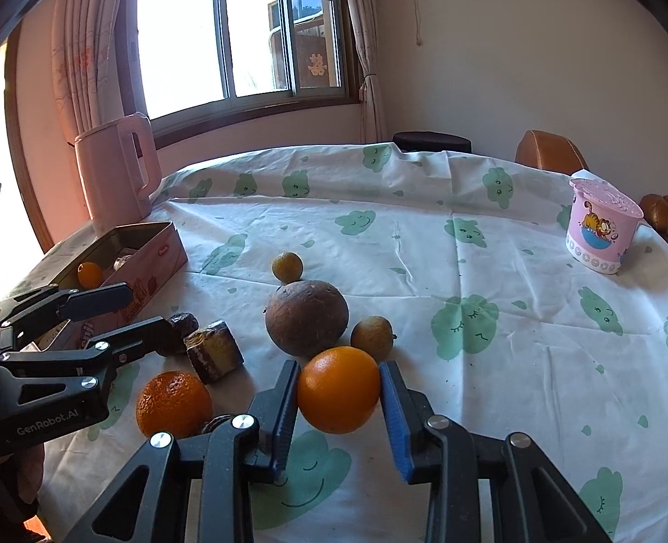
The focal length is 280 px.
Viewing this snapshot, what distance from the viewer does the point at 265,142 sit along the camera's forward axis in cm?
149.9

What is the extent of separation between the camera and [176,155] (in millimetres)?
1094

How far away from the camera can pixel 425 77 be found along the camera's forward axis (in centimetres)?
188.0

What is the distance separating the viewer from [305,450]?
0.392ft

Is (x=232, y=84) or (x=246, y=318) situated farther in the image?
(x=232, y=84)

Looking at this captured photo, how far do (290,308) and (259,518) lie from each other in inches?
4.40

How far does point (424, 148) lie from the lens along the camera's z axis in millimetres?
1772

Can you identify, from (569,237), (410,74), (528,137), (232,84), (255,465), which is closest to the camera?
(255,465)

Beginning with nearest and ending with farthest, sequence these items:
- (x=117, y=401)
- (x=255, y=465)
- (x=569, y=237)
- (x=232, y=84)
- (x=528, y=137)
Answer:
(x=255, y=465)
(x=117, y=401)
(x=569, y=237)
(x=528, y=137)
(x=232, y=84)

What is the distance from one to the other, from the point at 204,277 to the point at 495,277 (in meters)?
0.269

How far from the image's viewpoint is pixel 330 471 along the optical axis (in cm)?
10.9

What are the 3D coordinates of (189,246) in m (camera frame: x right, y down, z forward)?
(-0.178, -0.034, 0.314)

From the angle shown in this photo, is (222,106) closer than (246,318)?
No

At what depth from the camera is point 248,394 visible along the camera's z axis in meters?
0.149

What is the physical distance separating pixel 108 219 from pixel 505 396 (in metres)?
0.615

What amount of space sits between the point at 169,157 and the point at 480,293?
135.6 cm

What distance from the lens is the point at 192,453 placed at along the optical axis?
0.059m

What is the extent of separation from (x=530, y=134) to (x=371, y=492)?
1.599 m

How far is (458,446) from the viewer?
0.057 metres

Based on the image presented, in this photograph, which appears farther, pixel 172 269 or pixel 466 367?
pixel 172 269

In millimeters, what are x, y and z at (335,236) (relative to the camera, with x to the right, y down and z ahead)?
(2, -36, 286)

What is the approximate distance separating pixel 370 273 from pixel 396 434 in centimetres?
16.7

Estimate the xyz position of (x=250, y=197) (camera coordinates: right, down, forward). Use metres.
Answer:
(-0.127, -0.115, 0.408)
